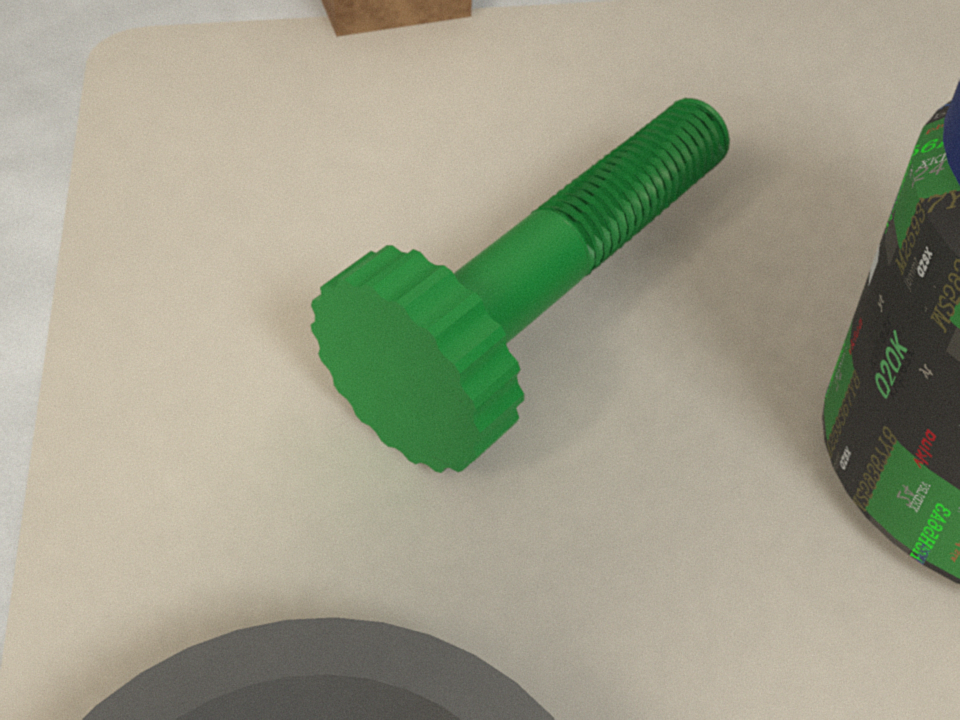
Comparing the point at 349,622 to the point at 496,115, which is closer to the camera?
the point at 349,622

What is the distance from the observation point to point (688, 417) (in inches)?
10.70

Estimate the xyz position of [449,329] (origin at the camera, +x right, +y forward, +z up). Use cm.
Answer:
(-0.6, 22.7, 0.6)

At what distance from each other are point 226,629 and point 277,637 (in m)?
0.032

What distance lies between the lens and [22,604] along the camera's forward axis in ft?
0.769

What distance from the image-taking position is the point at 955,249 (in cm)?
19.9

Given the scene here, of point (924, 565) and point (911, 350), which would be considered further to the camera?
point (924, 565)

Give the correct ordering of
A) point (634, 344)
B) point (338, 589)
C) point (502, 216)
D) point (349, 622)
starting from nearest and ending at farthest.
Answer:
point (349, 622) < point (338, 589) < point (634, 344) < point (502, 216)

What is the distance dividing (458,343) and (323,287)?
0.033 m

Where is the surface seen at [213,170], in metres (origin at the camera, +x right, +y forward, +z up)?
(-0.074, 0.328, 0.052)

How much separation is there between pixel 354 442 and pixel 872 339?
0.366ft

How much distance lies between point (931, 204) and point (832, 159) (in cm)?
13.8

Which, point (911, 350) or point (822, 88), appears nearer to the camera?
point (911, 350)

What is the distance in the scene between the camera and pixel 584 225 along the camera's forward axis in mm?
270

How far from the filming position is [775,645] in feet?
0.763

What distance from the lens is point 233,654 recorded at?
0.202 meters

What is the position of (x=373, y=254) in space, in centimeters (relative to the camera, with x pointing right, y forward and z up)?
(-2.2, 24.2, 2.1)

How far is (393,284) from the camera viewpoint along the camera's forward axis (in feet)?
0.760

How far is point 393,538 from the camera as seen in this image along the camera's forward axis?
24.7cm

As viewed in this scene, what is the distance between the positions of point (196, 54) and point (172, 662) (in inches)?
8.80

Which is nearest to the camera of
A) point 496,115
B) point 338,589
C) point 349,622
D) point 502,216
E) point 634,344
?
point 349,622

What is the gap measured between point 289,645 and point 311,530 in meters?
0.047

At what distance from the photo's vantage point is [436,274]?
0.762ft
